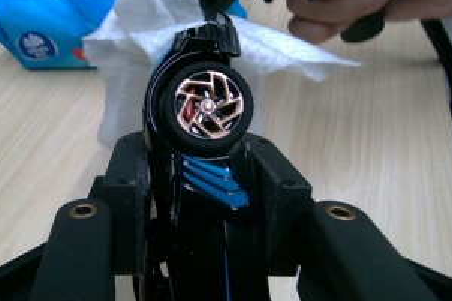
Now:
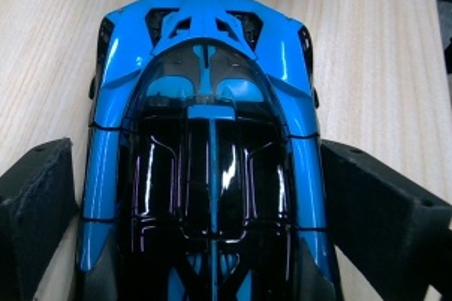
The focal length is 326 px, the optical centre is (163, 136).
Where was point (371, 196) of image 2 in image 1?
on the gripper
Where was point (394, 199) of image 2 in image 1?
on the gripper
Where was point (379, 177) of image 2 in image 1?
on the gripper
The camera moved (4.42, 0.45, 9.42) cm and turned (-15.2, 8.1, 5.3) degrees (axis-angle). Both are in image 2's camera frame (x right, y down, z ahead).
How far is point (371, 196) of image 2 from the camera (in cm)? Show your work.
Same point in image 1: it moves with the camera, so can't triangulate
Depth ≈ 7.0 cm
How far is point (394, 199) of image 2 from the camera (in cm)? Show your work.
Same point in image 1: it moves with the camera, so can't triangulate
Depth ≈ 6.4 cm
